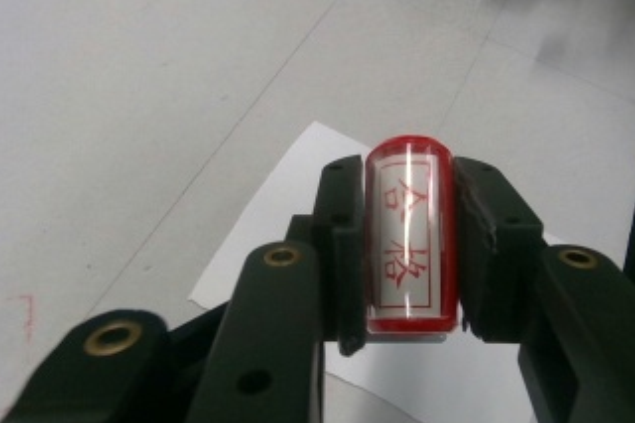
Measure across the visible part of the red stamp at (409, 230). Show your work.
Physical span ~ 4.8 cm
Edges: (409, 135), (411, 334)
Span in the image = sqrt((411 - 409)**2 + (334 - 135)**2) = 199 px
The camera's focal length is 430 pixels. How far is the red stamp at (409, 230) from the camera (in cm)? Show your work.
Distance from the camera = focal length * physical span / span in the image = 430 * 4.8 / 199 = 10.4 cm
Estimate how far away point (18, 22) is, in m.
0.225
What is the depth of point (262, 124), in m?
0.216
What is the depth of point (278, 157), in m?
0.209
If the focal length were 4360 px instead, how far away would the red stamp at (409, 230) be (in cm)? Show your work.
Distance from the camera = focal length * physical span / span in the image = 4360 * 4.8 / 199 = 105.2 cm
